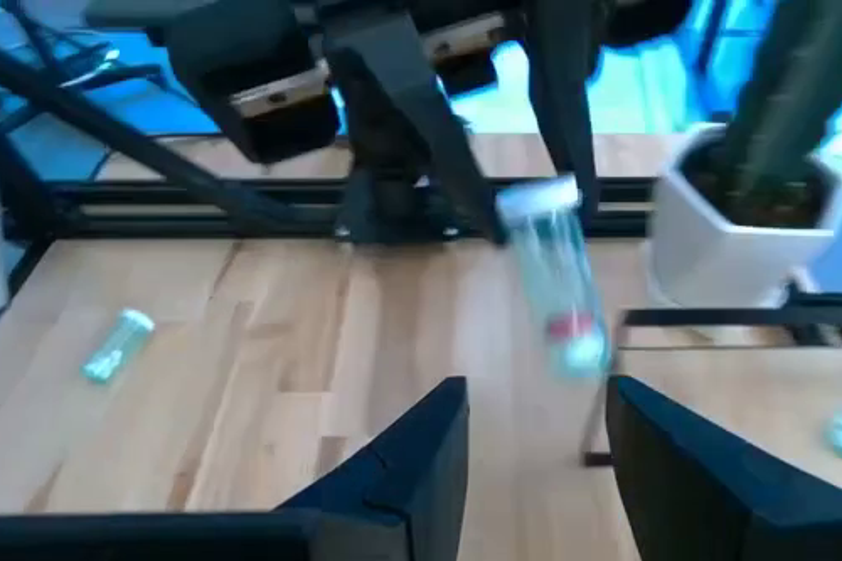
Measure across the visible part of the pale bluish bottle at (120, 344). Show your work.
Physical span ≈ 6.4 cm
Endpoints: (95, 380), (143, 313)
Apparent span = √((143 − 95)² + (380 − 313)²) = 82 px
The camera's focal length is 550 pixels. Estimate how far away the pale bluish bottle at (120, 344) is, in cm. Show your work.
Distance from the camera = focal length × physical span / apparent span = 550 × 6.4 / 82 = 42.9 cm
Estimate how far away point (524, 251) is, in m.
0.17
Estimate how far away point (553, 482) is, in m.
0.41
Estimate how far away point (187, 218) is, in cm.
55.6
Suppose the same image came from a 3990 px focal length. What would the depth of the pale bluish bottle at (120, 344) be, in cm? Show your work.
Distance from the camera = focal length × physical span / apparent span = 3990 × 6.4 / 82 = 311.4 cm
